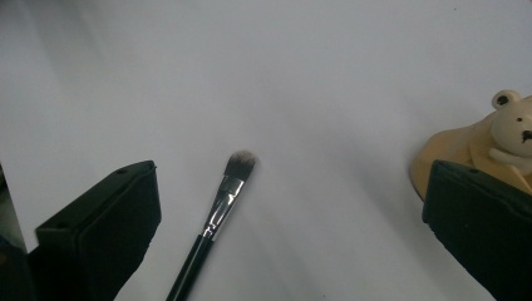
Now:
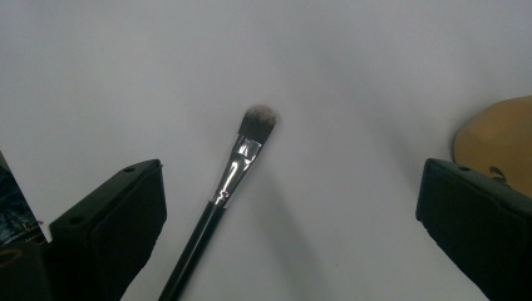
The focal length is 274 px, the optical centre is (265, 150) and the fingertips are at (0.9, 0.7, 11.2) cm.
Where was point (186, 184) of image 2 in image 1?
[176, 222]
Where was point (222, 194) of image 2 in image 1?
[209, 226]
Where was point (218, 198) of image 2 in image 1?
[206, 230]
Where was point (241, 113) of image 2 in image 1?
[226, 159]
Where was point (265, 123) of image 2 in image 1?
[246, 163]
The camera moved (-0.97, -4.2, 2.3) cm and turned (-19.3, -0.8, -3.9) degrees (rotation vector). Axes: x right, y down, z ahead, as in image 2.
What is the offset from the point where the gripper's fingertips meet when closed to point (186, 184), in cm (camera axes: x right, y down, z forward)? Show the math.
Match in image 1: (176, 222)
Lens distortion: small
Without the rotation = (176, 222) rotated by (19.3, 0.8, 3.9) degrees = (181, 122)
Disparity in y = 122 - 184 = -62 px
Pixels from centre = 122 - 150 = -28 px
Depth = (focal length * move down - pixels from centre * move ahead) / disparity = (274 * (-4.2) - (-28) * 2.3) / (-62) = (-1150.8 - (-64.4)) / (-62) = -1086.4 / (-62) = 17.5 cm
Right of the camera = (x - centre x) * depth / focal length = (186 - 265) * 17.5 / 274 = -5.0 cm
Down from the camera = (y - centre y) * depth / focal length = (184 - 150) * 17.5 / 274 = 2.2 cm
Offset = (right, down, depth) - fingertips = (-5.0, 2.2, 17.5) - (0.9, 0.7, 11.2) = (-5.9, 1.5, 6.3) cm
Is that point where the fingertips would close? no
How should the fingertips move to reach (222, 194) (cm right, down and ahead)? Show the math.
Match in image 1: (209, 226)
Lens distortion: small
Without the rotation = (209, 226) rotated by (19.3, 0.8, 3.9) degrees = (213, 128)
Disparity in y = 128 - 194 = -66 px
Pixels from centre = 128 - 150 = -22 px
Depth = (focal length * move down - pixels from centre * move ahead) / disparity = (274 * (-4.2) - (-22) * 2.3) / (-66) = (-1150.8 - (-50.6)) / (-66) = -1100.2 / (-66) = 16.7 cm
Right of the camera = (x - centre x) * depth / focal length = (222 - 265) * 16.7 / 274 = -2.6 cm
Down from the camera = (y - centre y) * depth / focal length = (194 - 150) * 16.7 / 274 = 2.7 cm
Offset = (right, down, depth) - fingertips = (-2.6, 2.7, 16.7) - (0.9, 0.7, 11.2) = (-3.5, 2.0, 5.5) cm
Is that point where the fingertips would close? no
